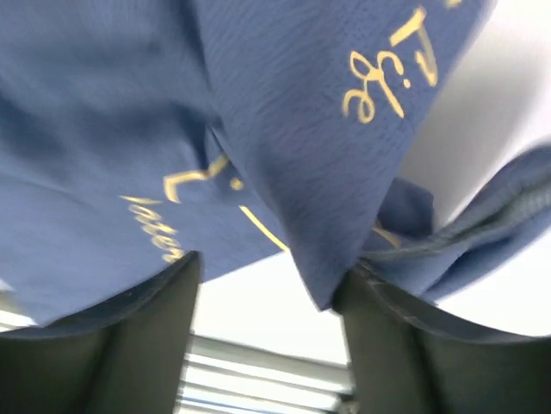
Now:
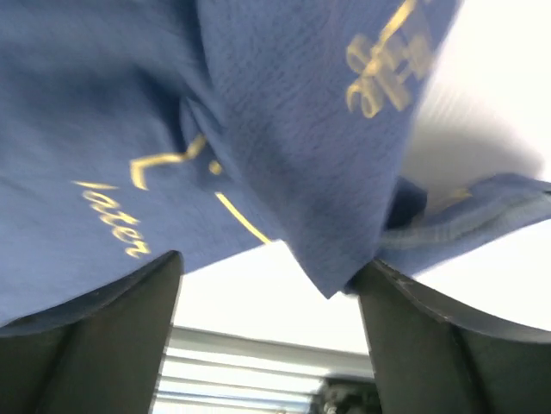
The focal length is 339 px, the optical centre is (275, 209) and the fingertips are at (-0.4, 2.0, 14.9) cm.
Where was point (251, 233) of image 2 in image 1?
[271, 241]
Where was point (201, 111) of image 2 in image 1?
[220, 132]
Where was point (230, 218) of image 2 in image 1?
[252, 228]
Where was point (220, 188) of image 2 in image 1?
[243, 202]
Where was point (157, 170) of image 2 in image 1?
[186, 186]
